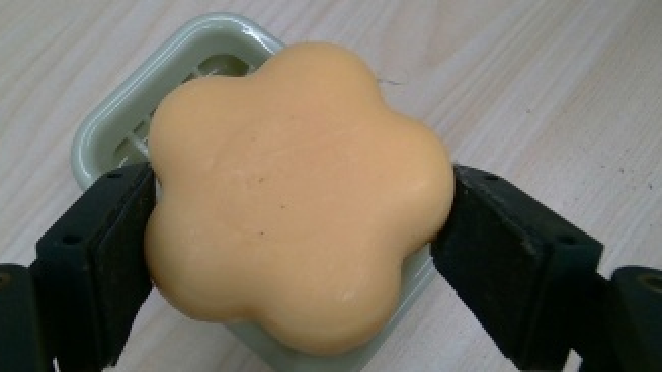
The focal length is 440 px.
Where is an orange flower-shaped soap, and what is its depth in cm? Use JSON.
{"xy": [306, 178], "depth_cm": 8.0}
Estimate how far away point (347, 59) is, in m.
0.09
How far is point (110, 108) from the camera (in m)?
0.15
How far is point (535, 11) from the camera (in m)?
0.20
